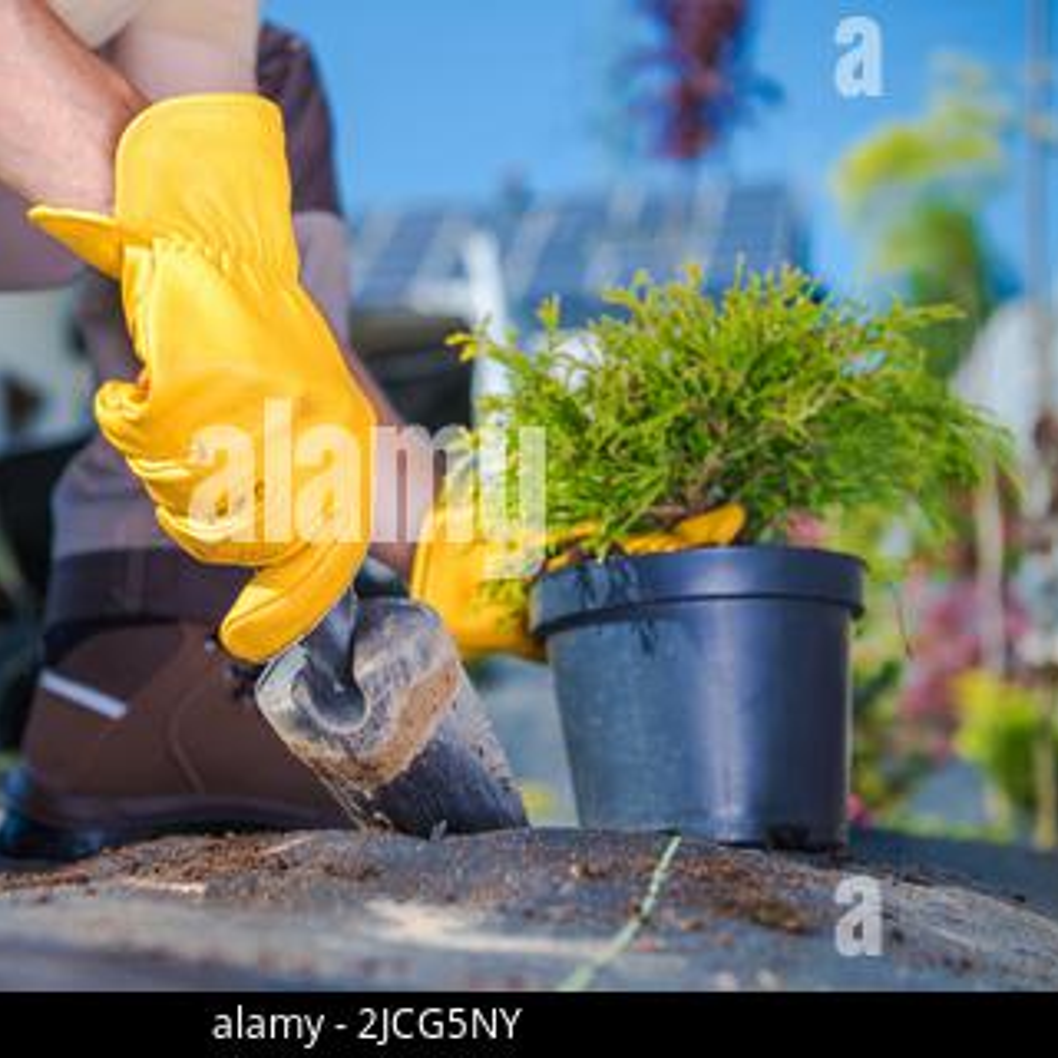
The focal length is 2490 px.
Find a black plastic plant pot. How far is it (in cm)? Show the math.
Position in the image: (709, 692)
Endpoints: (533, 593), (848, 772)
Apparent span = √((848 - 533)² + (772 - 593)²) = 362 px
Actual span ≈ 15.9 cm
Distance from the camera = focal length · actual span / apparent span = 2490 · 15.9 / 362 = 109.4 cm
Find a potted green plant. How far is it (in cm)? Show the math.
Position in the image: (758, 603)
Endpoints: (679, 828), (758, 279)
Apparent span = √((758 - 679)² + (828 - 279)²) = 555 px
Actual span ≈ 24.5 cm
Distance from the camera = focal length · actual span / apparent span = 2490 · 24.5 / 555 = 109.9 cm
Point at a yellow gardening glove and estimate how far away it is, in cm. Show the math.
Position in the image: (229, 362)
Endpoints: (163, 104), (295, 639)
Apparent span = √((295 - 163)² + (639 - 104)²) = 551 px
Actual span ≈ 20.3 cm
Distance from the camera = focal length · actual span / apparent span = 2490 · 20.3 / 551 = 91.7 cm
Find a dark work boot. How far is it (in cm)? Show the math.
Position in the image: (147, 719)
Endpoints: (104, 557), (176, 831)
Apparent span = √((176 - 104)² + (831 - 557)²) = 283 px
Actual span ≈ 13.7 cm
Distance from the camera = focal length · actual span / apparent span = 2490 · 13.7 / 283 = 120.5 cm
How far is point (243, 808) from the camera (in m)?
1.185
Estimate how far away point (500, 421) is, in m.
1.144
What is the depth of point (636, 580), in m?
1.094
